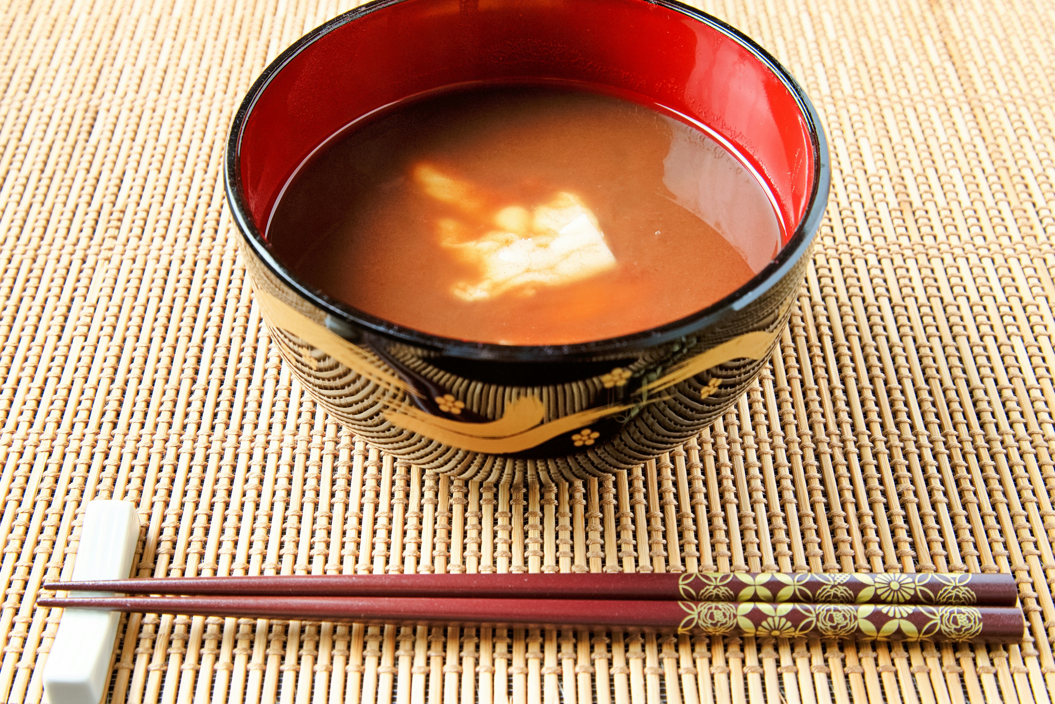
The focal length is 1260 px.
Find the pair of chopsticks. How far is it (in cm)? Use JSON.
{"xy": [606, 602], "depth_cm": 28.2}
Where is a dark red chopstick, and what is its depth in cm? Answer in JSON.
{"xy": [606, 611], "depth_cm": 28.0}
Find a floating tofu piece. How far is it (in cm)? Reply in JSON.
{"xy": [533, 250], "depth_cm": 31.0}
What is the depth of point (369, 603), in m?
0.28
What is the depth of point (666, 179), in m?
0.33
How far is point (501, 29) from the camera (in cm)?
34.1
